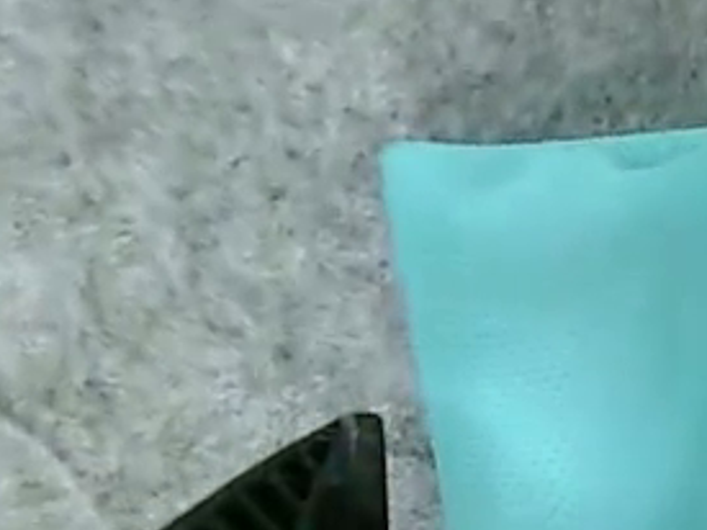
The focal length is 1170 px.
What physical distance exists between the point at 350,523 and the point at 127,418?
0.048m

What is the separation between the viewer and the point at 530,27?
13.7 cm

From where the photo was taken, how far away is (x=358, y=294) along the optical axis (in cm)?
14.9

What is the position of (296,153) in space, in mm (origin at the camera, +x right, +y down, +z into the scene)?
(-7, -14, 143)

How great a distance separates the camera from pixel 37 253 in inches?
5.87

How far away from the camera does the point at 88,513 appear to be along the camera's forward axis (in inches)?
6.36

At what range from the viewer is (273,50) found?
0.456ft

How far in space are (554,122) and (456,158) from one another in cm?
1.3

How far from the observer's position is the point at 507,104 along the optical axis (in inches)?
5.50

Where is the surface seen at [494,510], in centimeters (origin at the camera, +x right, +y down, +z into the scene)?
(1.7, 2.9, 13.8)

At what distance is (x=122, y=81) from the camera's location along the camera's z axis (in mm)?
141

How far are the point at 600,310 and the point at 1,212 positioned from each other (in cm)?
7.4

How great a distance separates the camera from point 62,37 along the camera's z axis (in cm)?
14.0

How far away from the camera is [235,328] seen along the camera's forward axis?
0.496 ft

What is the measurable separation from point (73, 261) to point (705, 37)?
8.2 cm

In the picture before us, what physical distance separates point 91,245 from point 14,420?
27 mm

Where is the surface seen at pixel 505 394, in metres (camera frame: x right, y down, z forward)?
(0.017, 0.015, 0.131)
